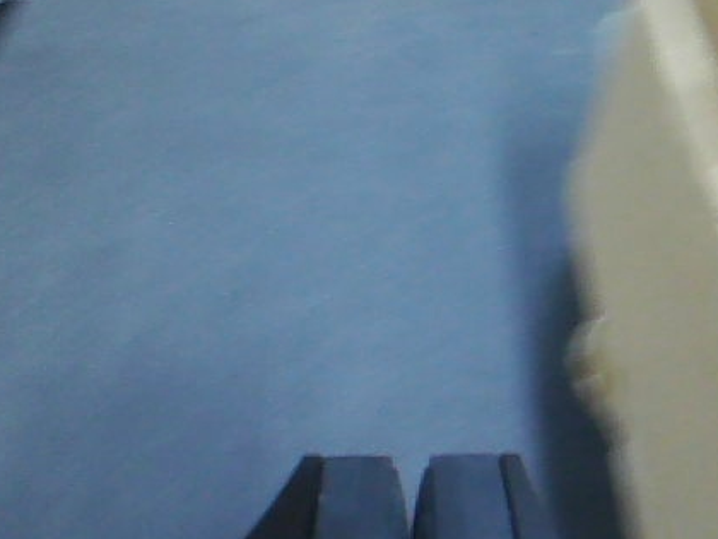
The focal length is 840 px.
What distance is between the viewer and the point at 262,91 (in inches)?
25.25

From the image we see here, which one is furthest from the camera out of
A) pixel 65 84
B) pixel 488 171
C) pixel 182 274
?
pixel 65 84

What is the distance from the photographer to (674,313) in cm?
34.7

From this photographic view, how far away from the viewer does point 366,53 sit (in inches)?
26.62

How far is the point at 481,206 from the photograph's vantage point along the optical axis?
564 mm

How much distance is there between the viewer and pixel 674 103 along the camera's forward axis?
34.8cm

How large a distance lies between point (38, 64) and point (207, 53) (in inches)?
5.03

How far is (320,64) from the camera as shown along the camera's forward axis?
666 millimetres

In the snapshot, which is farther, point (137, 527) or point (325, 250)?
point (325, 250)

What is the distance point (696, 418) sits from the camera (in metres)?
0.32

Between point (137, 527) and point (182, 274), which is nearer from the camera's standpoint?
point (137, 527)

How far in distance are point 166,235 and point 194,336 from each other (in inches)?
3.35

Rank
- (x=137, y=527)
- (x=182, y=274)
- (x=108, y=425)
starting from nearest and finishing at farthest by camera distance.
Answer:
(x=137, y=527) < (x=108, y=425) < (x=182, y=274)

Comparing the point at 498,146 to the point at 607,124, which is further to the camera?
the point at 498,146

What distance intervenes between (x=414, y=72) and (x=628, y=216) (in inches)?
11.67

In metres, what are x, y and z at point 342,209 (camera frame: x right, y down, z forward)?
(-0.011, -0.040, 0.559)

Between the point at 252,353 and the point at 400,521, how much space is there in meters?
0.40

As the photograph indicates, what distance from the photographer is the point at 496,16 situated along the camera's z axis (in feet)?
2.34

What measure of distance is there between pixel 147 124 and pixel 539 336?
319 millimetres

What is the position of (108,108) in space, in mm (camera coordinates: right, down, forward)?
(-182, -117, 626)

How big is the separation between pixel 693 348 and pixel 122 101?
458mm

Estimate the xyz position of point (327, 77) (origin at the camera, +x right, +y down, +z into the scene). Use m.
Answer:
(-0.024, -0.148, 0.654)

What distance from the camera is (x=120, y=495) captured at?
42.4cm
